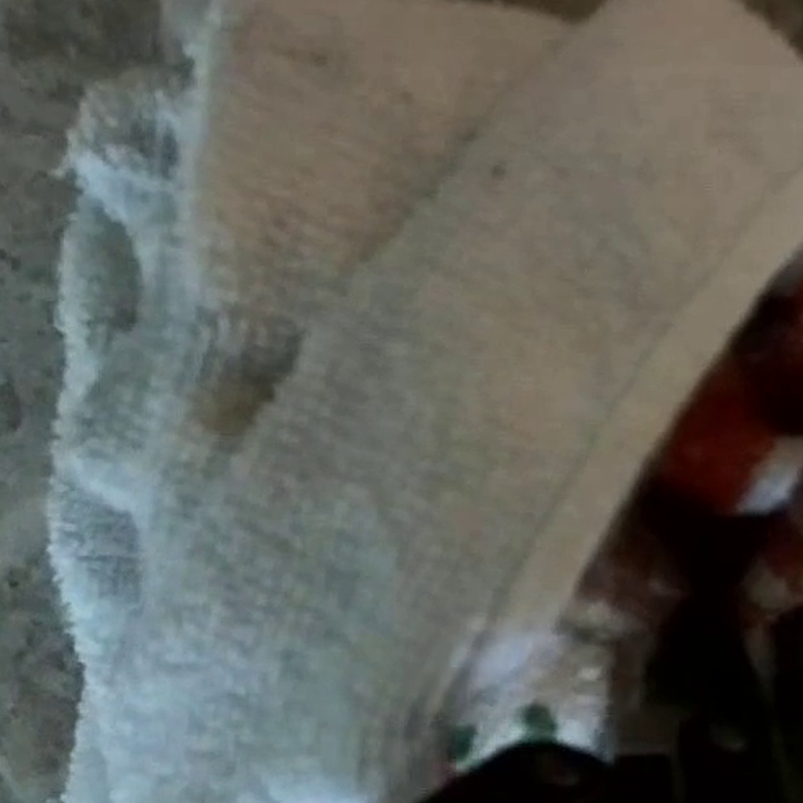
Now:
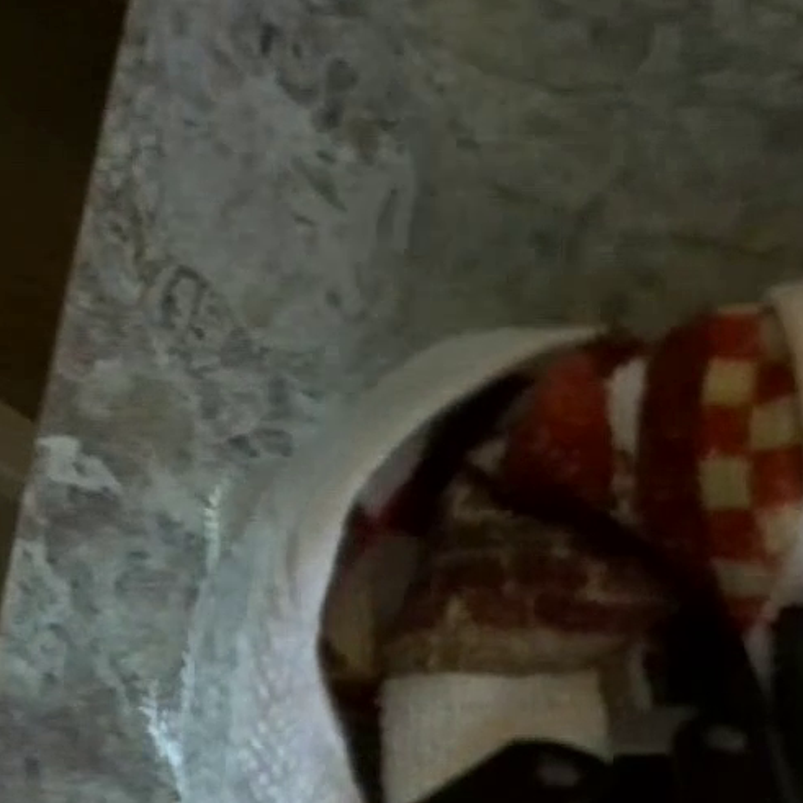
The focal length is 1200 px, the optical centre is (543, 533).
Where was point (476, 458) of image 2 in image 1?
moved
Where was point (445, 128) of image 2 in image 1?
out of view
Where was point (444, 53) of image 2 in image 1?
out of view
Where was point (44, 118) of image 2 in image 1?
out of view
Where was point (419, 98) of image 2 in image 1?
out of view
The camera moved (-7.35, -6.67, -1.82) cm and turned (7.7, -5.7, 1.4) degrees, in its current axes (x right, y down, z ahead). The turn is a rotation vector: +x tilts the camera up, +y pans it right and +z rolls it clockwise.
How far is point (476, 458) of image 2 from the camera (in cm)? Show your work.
Same point in image 1: it moved, so can't triangulate
Estimated depth ≈ 15.7 cm
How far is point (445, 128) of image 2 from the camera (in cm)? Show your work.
Same point in image 1: out of view, so can't triangulate
Estimated depth ≈ 20.0 cm
